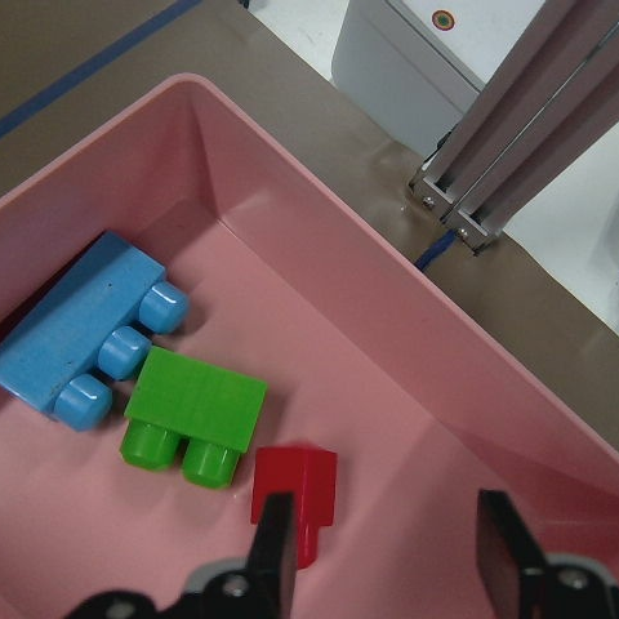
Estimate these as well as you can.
[request] Is the gap between the fingertips and the red block smaller than 9cm?
Options: Yes | No
[reply] No
